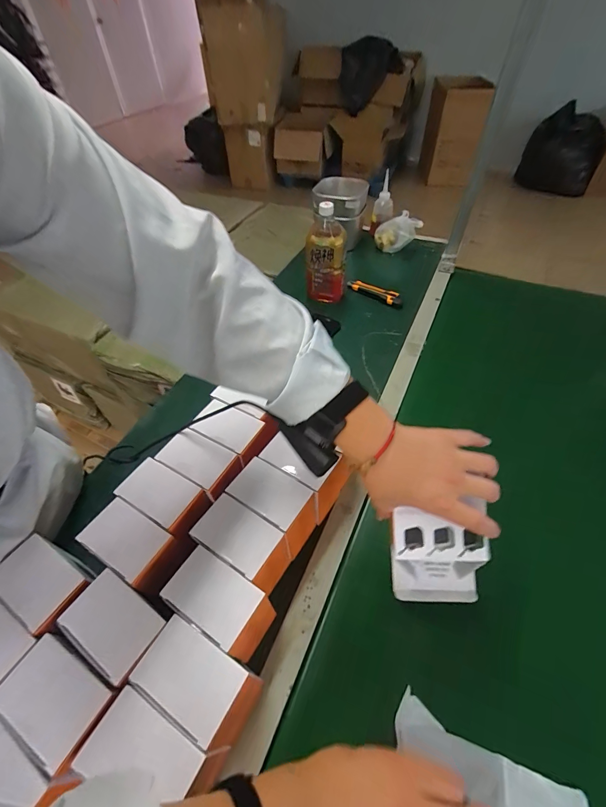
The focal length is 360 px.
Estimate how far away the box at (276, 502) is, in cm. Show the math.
Edge pixels: (244, 467), (311, 533)
Real size across the line of sight ≈ 12.9 cm
Size in pixels = sqrt((311 - 244)^2 + (533 - 467)^2) = 94 px
Depth = focal length * real size / size in pixels = 360 * 12.9 / 94 = 49.4 cm
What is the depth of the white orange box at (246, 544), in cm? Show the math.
Edge pixels: (206, 512), (284, 572)
Real size across the line of sight ≈ 12.7 cm
Size in pixels = sqrt((284 - 206)^2 + (572 - 512)^2) = 98 px
Depth = focal length * real size / size in pixels = 360 * 12.7 / 98 = 46.7 cm
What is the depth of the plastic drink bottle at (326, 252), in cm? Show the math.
Edge pixels: (328, 201), (324, 303)
Real size across the line of sight ≈ 24.2 cm
Size in pixels = sqrt((328 - 324)^2 + (303 - 201)^2) = 102 px
Depth = focal length * real size / size in pixels = 360 * 24.2 / 102 = 85.4 cm
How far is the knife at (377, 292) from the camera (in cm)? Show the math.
Edge pixels: (347, 284), (401, 302)
Real size across the line of sight ≈ 14.6 cm
Size in pixels = sqrt((401 - 347)^2 + (302 - 284)^2) = 57 px
Depth = focal length * real size / size in pixels = 360 * 14.6 / 57 = 92.2 cm
